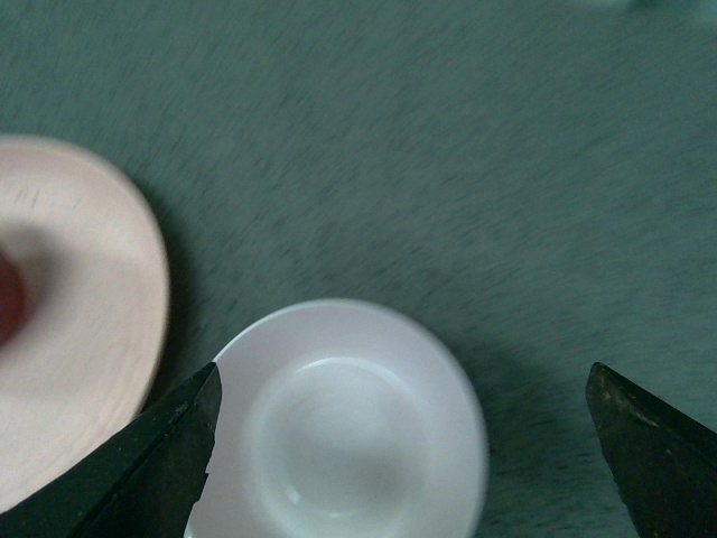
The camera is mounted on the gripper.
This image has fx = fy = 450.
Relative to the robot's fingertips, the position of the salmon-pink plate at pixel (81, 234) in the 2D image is higher.
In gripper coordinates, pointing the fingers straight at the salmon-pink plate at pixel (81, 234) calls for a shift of 16.5 centimeters left and 3.6 centimeters down.
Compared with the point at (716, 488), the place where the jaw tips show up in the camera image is higher.
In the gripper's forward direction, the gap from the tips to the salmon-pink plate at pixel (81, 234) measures 15.1 centimeters.
